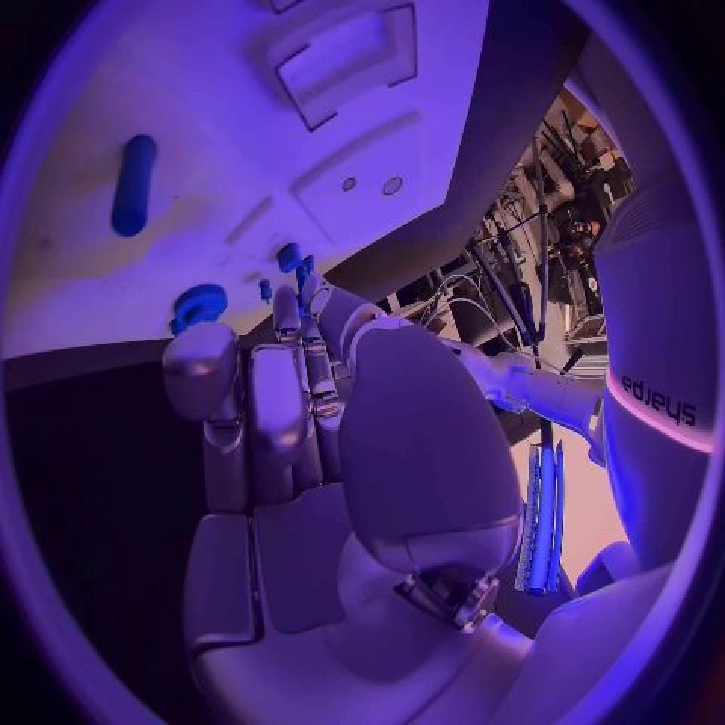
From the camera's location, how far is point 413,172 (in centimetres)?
16.7

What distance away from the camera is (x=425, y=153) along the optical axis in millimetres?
147

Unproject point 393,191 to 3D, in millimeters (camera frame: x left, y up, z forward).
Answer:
(-38, 142, 181)

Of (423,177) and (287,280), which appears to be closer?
(423,177)

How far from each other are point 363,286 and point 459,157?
1.010 ft

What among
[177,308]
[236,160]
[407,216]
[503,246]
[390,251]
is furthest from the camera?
[503,246]

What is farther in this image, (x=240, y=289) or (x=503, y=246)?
(x=503, y=246)

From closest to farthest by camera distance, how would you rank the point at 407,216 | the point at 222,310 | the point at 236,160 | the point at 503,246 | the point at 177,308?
the point at 236,160 < the point at 177,308 < the point at 222,310 < the point at 407,216 < the point at 503,246

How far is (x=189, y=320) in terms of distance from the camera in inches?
6.93

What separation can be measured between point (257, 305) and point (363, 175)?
0.21 m

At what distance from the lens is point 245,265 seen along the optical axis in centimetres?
18.5

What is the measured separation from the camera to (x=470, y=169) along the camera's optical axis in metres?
0.19

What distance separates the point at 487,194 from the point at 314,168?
1.026 feet

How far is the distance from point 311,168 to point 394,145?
0.07 meters

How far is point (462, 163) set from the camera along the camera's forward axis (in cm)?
17.8

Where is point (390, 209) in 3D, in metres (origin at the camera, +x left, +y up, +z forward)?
(-0.039, 0.144, 0.212)

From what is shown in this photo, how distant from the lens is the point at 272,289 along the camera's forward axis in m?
0.26

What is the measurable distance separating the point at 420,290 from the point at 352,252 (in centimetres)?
151.3

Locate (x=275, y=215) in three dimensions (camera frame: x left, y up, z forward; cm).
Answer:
(6.7, 9.7, 14.4)

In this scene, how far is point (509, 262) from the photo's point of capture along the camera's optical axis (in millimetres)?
563

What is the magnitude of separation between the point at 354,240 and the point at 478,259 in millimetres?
516

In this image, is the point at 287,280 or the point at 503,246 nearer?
the point at 287,280

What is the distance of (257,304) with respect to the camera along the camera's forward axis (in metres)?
0.27
